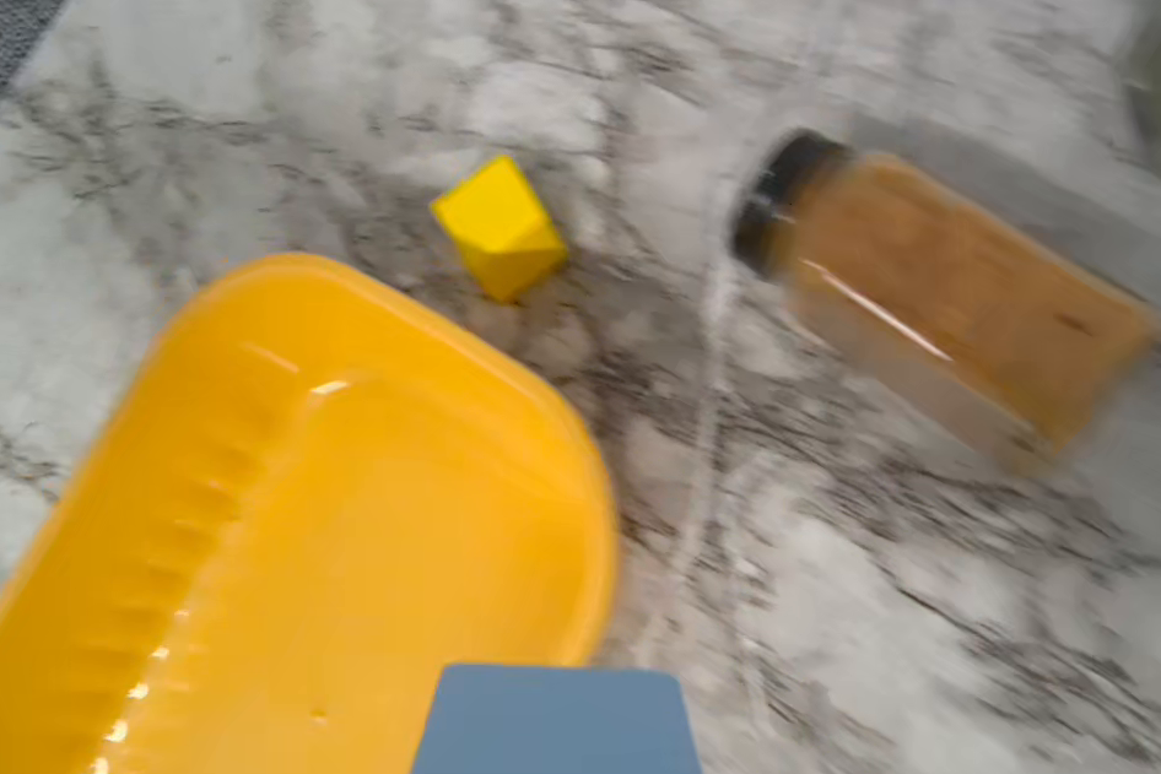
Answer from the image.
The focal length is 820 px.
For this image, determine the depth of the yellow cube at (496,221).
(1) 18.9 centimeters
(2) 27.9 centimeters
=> 2
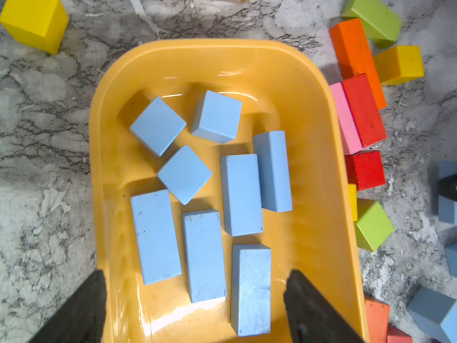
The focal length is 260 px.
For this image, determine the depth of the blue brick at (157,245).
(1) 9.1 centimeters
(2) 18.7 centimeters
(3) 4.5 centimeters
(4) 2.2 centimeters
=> 2
